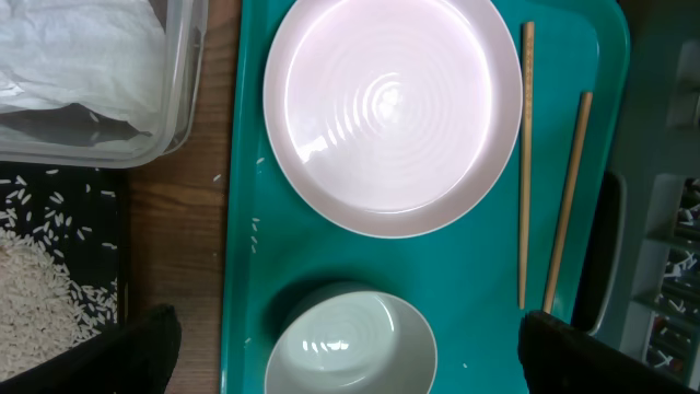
I'm trying to figure out how much farther back the surface at (x=571, y=54) is than the surface at (x=19, y=228). Any idea?
[a] 12.4 centimetres [b] 7.6 centimetres
=> [b]
I'm trying to figure out how much farther back the surface at (x=478, y=135) is than the surface at (x=185, y=155). Any idea?
[a] 6.4 centimetres [b] 4.4 centimetres [c] 3.1 centimetres [d] 2.1 centimetres
=> [b]
Please report the distance between the lens and the surface at (x=231, y=190).
[a] 23.1 centimetres [b] 33.0 centimetres [c] 16.1 centimetres [d] 47.1 centimetres
=> [a]
Can you tell how far the surface at (x=428, y=93) is from the camera?
[a] 40.1 centimetres [b] 26.2 centimetres
=> [b]
What distance is the surface at (x=450, y=27) from the camera at?
[a] 42.9 centimetres [b] 25.5 centimetres
=> [b]
Measure the straight-line distance from the surface at (x=428, y=93) to the surface at (x=450, y=27).
[a] 1.5 centimetres [b] 3.2 centimetres [c] 4.8 centimetres [d] 2.2 centimetres
=> [c]
